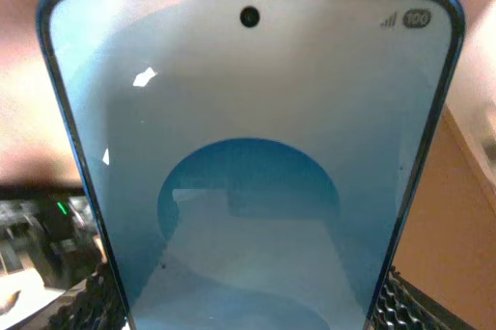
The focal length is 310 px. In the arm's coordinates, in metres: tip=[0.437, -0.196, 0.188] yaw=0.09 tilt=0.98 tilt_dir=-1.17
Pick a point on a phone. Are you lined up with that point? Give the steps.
Phone: pixel (252, 107)
Where the gripper would land, going straight down: (253, 285)
Error right in the picture: about 0.016 m
Error up in the picture: about 0.043 m
Picture right, in the arm's axes = (cos(yaw), sin(yaw)) = (cos(0.09), sin(0.09)) = (0.996, 0.090)
Picture up, in the arm's axes = (-sin(yaw), cos(yaw)) = (-0.090, 0.996)
Move = error right * picture right + error up * picture up = 0.016 * (0.996, 0.090) + 0.043 * (-0.090, 0.996) = (0.012, 0.044) m
Goal = tip + move = (0.437, -0.196) + (0.012, 0.044) = (0.449, -0.152) m
Distance to move = sqrt(0.012^2 + 0.044^2) = 0.046 m
Lined up (within 0.02 m)? 0.046 >= 0.02, so no
